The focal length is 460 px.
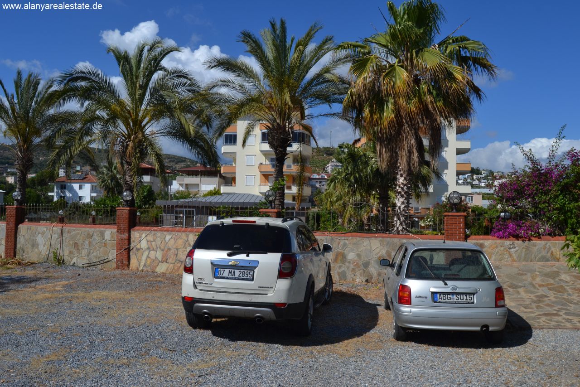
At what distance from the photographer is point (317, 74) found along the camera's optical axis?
15.7m

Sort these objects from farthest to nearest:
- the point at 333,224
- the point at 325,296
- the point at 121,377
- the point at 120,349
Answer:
1. the point at 333,224
2. the point at 325,296
3. the point at 120,349
4. the point at 121,377

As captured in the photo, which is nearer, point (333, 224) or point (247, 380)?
point (247, 380)

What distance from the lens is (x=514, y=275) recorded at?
11203 mm

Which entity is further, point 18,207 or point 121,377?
point 18,207

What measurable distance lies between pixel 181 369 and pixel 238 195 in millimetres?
26084

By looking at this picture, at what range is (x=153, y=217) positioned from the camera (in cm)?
1434

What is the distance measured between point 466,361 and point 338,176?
60.3 ft

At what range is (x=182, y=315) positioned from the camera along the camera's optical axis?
8.25 meters

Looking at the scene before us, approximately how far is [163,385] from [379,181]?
56.6 ft

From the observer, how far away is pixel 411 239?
12023 millimetres

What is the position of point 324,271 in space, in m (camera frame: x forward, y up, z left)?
(8.82, -1.49, -0.66)

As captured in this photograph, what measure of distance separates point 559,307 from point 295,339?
6.04m

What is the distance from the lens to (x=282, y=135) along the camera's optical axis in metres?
15.5

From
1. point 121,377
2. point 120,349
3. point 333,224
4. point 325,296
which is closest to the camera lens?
point 121,377

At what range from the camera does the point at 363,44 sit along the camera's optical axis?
14250 mm

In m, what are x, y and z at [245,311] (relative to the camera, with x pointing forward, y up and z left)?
(6.36, -1.62, 0.62)

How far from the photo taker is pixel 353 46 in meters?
14.4

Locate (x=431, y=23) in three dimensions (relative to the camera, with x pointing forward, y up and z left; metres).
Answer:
(13.93, 5.15, -4.29)

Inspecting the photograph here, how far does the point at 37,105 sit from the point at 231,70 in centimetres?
1027

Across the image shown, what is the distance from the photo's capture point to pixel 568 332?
759 centimetres

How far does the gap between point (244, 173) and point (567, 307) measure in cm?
4358

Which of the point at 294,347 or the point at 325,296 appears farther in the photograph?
the point at 325,296
